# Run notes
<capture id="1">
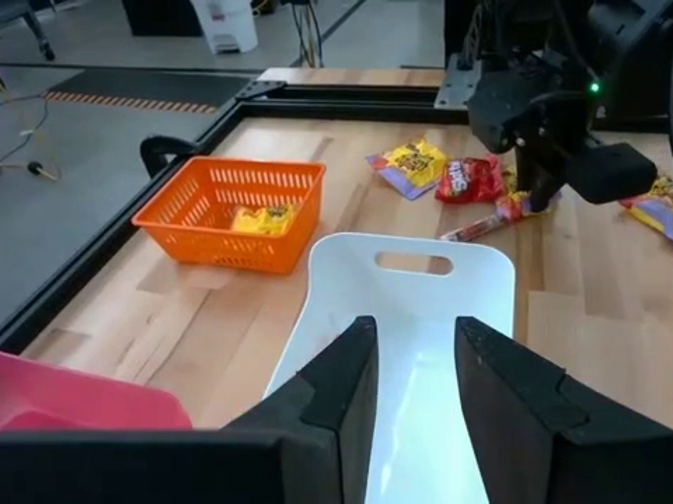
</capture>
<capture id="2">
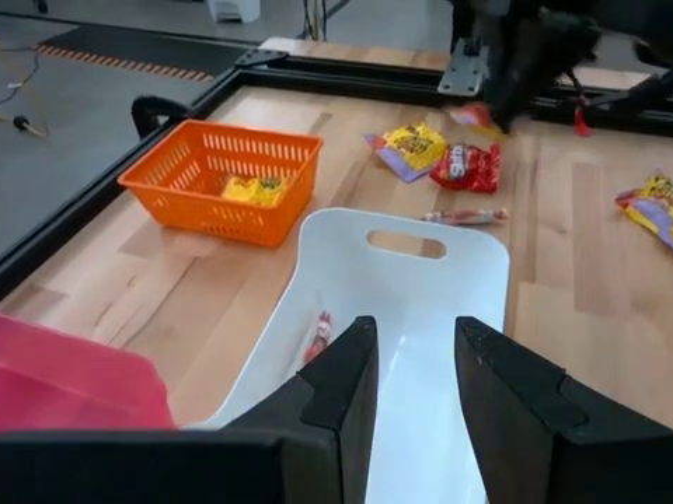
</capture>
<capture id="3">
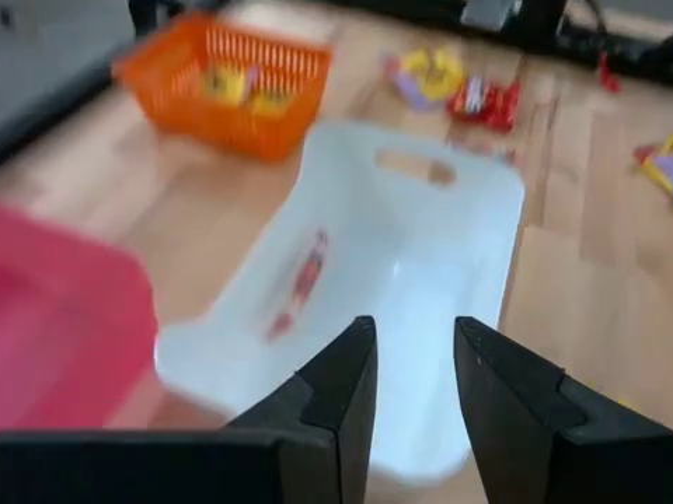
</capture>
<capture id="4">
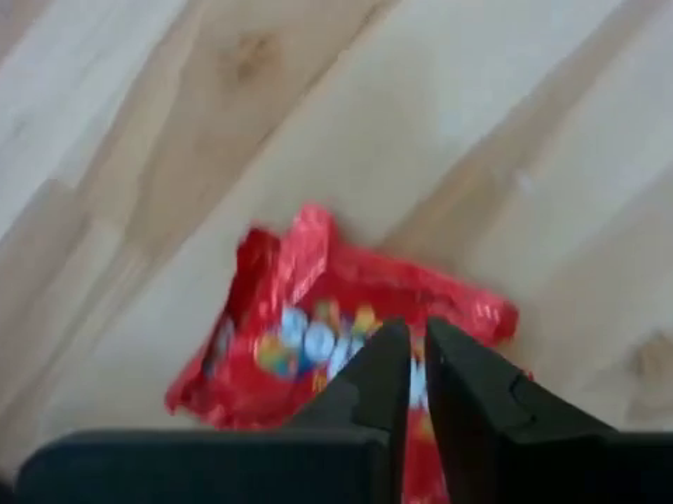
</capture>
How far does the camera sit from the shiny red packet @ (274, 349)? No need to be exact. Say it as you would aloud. fourteen centimetres
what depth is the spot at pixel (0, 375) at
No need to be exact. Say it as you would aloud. seventeen centimetres
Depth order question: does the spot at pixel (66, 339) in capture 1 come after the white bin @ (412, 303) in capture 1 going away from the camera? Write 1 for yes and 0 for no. 1
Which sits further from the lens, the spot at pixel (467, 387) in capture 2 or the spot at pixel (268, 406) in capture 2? the spot at pixel (467, 387) in capture 2
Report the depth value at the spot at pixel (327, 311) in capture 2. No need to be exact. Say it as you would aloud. thirty-five centimetres
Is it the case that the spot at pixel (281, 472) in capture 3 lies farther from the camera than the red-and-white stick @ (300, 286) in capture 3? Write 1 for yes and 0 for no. 0
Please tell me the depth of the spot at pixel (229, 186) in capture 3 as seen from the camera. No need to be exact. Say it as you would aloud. thirty-seven centimetres
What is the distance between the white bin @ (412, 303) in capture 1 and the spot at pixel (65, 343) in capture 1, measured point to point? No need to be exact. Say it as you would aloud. thirty centimetres
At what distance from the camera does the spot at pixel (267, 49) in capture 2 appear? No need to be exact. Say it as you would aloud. sixty-nine centimetres
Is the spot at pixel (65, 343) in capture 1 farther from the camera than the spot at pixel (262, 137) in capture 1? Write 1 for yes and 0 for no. 0
